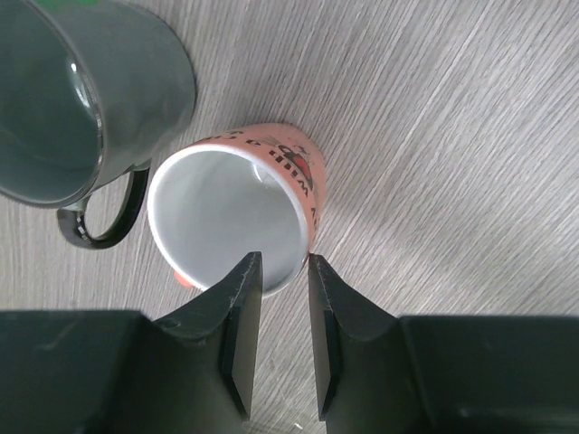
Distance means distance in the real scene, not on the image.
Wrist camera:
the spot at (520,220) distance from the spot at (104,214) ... 28.0 centimetres
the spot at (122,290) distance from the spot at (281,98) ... 22.0 centimetres
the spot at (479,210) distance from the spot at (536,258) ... 4.5 centimetres
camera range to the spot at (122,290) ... 30.5 centimetres
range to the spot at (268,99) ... 19.9 centimetres
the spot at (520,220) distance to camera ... 19.3 centimetres
